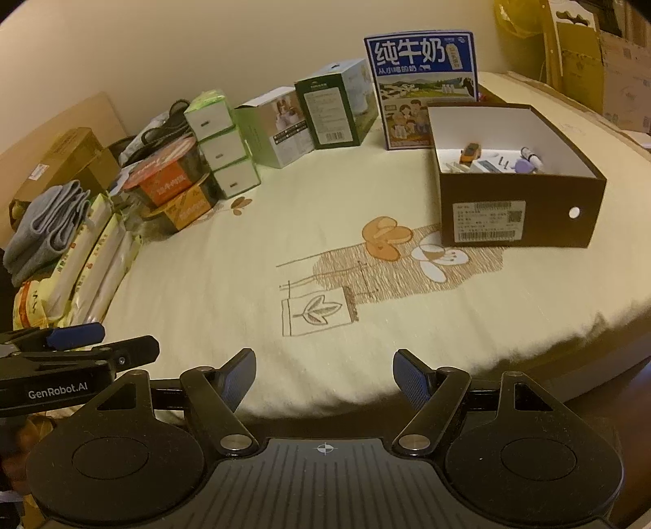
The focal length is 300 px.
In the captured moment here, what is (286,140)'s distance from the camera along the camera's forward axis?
714 millimetres

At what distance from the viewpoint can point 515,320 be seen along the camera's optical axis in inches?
11.95

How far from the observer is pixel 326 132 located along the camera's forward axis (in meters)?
0.725

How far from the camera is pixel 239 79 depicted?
1.136 metres

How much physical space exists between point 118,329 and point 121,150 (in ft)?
3.379

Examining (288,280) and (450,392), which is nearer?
(450,392)

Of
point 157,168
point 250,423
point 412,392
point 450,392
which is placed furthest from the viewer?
point 157,168

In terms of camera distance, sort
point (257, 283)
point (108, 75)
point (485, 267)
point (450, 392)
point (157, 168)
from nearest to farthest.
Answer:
point (450, 392) → point (485, 267) → point (257, 283) → point (157, 168) → point (108, 75)

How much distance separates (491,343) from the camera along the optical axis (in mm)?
297

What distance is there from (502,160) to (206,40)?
1.314 metres

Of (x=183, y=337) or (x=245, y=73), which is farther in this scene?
(x=245, y=73)

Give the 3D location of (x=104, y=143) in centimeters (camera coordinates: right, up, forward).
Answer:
(-106.8, 66.9, 107.4)

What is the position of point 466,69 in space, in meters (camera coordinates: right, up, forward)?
(0.290, 0.437, 0.464)

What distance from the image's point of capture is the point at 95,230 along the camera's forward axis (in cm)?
55.4

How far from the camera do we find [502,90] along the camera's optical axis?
852mm

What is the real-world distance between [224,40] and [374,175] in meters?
1.090

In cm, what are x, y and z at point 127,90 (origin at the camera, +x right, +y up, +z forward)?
(-101.1, 97.5, 107.6)

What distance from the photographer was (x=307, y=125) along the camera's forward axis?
2.382ft

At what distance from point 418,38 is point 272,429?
72.3 centimetres

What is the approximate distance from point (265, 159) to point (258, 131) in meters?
0.093

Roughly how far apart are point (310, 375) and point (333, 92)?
635 mm

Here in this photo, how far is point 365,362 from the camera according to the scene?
329 mm

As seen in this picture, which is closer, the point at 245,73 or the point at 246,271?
the point at 246,271
